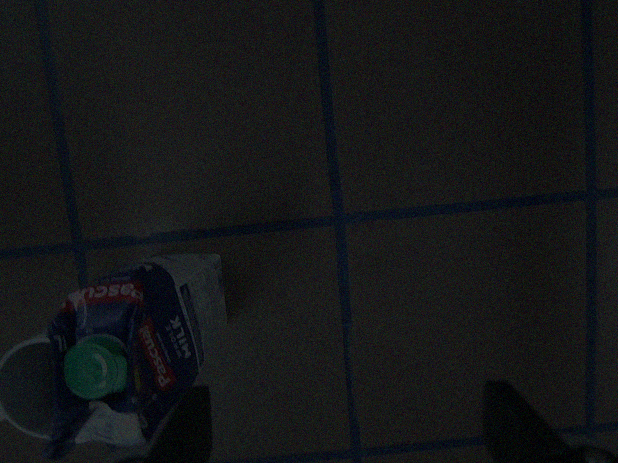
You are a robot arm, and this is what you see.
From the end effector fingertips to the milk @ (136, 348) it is 0.139m.
